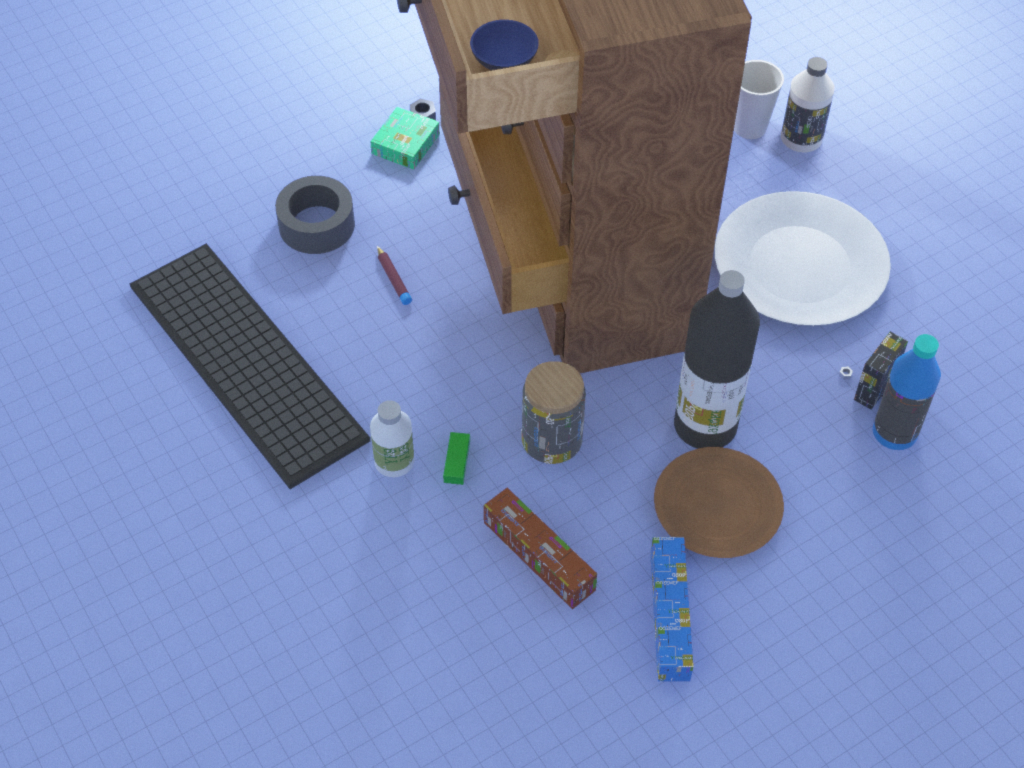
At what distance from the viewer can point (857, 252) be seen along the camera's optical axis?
92.42 inches

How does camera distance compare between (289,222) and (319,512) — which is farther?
(289,222)

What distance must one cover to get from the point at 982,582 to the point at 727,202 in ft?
2.335

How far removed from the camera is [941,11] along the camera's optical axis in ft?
8.768

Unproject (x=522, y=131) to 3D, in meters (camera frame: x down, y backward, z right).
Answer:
(-0.337, -2.110, 0.014)

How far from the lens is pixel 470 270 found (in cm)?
233.5

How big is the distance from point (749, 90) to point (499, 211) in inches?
20.54

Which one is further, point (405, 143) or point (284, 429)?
point (405, 143)

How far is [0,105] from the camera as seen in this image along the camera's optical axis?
8.303 feet

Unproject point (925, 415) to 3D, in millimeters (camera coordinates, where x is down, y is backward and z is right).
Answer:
(42, -2104, 551)

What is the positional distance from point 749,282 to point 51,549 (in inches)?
41.20

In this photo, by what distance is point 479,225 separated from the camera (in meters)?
2.151

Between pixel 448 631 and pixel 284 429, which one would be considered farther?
pixel 284 429

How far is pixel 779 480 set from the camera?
2.123m

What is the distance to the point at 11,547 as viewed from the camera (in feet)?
6.749

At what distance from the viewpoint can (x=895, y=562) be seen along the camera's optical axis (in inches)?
80.71

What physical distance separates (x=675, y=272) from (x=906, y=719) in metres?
0.639
